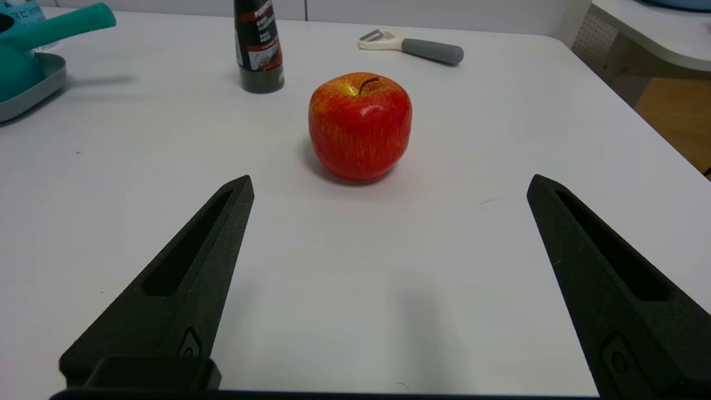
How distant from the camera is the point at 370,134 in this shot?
24.3 cm

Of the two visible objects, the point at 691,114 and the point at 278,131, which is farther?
the point at 691,114

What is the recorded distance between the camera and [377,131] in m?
0.244

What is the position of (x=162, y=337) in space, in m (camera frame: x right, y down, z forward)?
(-0.035, 0.024, 0.064)

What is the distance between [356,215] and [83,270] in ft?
0.569

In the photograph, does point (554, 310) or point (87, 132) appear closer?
point (554, 310)

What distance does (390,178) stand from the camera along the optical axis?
291 mm

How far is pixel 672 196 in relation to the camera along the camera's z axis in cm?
28.6

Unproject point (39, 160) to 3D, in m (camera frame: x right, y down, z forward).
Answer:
(-0.261, -0.034, 0.292)

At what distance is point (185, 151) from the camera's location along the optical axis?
1.011ft

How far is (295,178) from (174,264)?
0.680 feet

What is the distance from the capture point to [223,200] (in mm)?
104

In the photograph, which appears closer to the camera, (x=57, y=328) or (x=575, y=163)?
(x=57, y=328)

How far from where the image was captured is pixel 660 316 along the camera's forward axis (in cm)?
6.8

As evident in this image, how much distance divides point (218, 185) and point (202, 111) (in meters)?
0.121

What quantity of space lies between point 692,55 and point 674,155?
328 millimetres

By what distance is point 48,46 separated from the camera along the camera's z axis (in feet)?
1.508

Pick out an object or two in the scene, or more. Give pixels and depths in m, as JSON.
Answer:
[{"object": "dish", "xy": [30, 93], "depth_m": 0.332}, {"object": "red apple", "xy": [360, 125], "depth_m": 0.240}]
